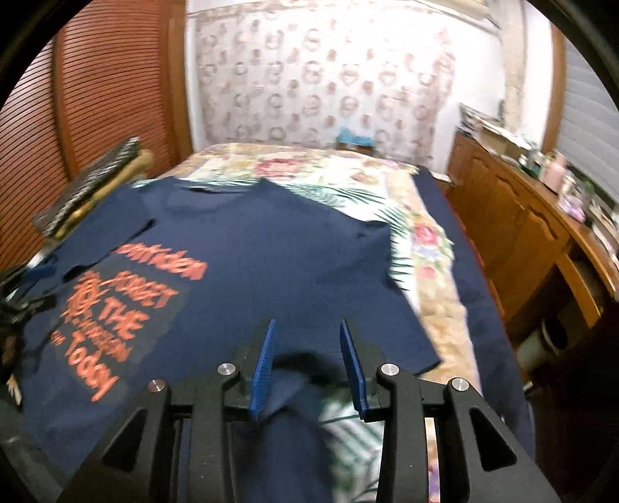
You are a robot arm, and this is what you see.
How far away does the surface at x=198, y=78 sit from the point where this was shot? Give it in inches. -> Around 63.2 inches.
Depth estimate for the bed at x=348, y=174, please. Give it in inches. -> Around 44.0 inches.
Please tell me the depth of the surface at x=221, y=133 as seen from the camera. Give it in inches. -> Around 78.8 inches.
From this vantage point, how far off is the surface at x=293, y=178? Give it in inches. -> Around 41.7 inches.
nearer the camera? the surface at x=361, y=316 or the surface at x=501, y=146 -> The surface at x=361, y=316.
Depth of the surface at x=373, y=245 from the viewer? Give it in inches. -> Around 10.6 inches.
